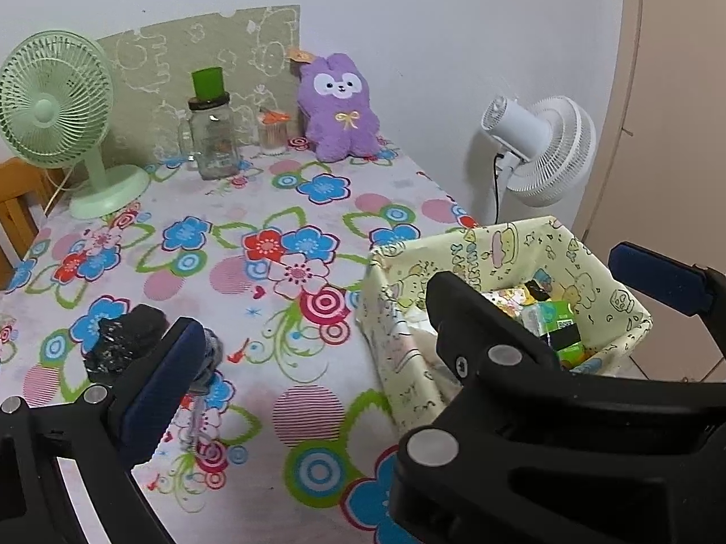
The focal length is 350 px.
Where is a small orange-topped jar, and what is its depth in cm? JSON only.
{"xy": [273, 132], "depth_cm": 61.9}
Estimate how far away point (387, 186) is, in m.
0.541
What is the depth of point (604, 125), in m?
0.961
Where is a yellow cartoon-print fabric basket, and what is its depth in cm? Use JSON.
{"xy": [463, 245], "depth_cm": 27.9}
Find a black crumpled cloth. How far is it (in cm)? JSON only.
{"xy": [128, 342], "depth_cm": 26.0}
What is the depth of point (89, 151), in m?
0.419
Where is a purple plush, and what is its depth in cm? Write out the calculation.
Location: (341, 109)
Edges: (303, 114), (369, 103)
Size in pixels = sqrt((369 - 303)**2 + (114 - 103)**2) = 67 px
Actual size ~ 12.3 cm
Depth = focal length * actual size / size in pixels = 350 * 12.3 / 67 = 64.3 cm
